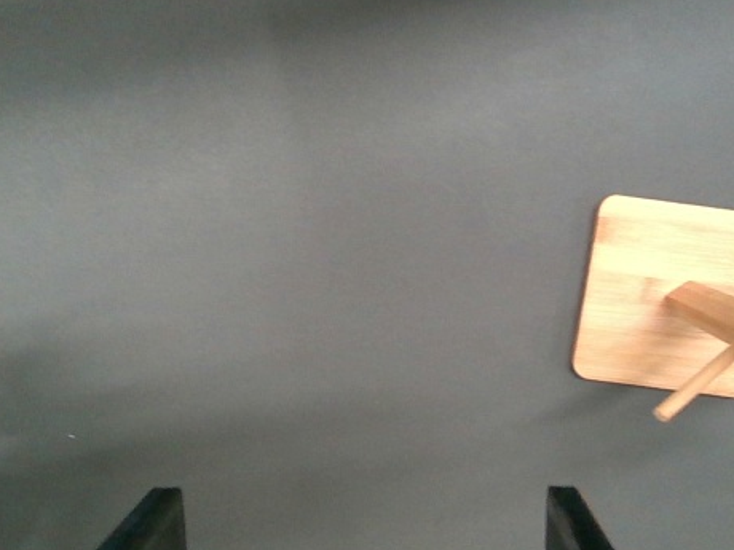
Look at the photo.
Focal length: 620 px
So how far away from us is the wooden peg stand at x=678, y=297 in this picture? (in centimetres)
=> The wooden peg stand at x=678, y=297 sits 49.8 centimetres from the camera.
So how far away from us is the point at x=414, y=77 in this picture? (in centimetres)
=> The point at x=414, y=77 sits 52.8 centimetres from the camera.
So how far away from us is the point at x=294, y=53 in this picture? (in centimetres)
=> The point at x=294, y=53 sits 53.5 centimetres from the camera.
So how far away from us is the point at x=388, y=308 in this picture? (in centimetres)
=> The point at x=388, y=308 sits 55.1 centimetres from the camera.
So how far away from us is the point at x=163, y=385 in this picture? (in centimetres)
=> The point at x=163, y=385 sits 57.9 centimetres from the camera.
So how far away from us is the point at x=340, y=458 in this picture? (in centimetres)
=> The point at x=340, y=458 sits 57.1 centimetres from the camera.
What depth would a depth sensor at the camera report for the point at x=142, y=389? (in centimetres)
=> The point at x=142, y=389 is at a depth of 58.2 centimetres.
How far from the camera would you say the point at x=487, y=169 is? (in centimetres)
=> From the lens, the point at x=487, y=169 is about 53.0 centimetres away.
